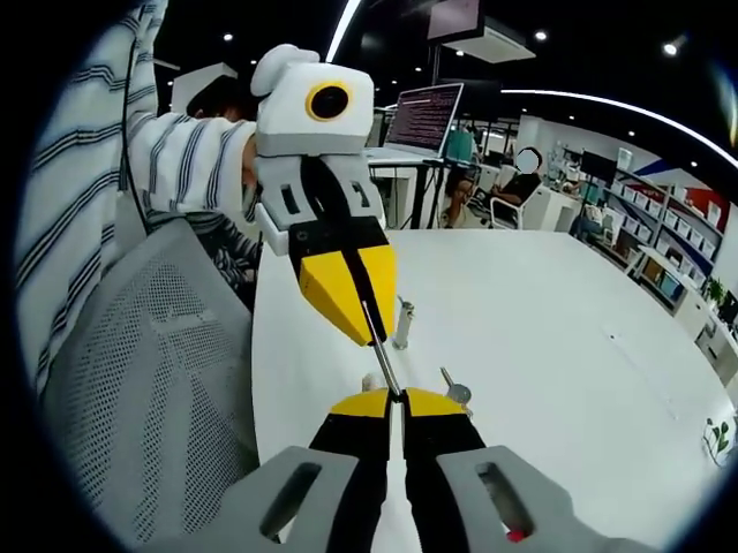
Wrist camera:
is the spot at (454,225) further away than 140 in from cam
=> Nope.
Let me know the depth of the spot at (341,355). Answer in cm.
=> 26.8 cm.
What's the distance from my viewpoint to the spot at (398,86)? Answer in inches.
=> 155.9 in.
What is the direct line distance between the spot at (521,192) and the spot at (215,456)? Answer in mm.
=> 2411 mm.
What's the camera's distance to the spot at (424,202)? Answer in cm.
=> 206.9 cm.
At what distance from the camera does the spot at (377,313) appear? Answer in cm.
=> 11.6 cm.
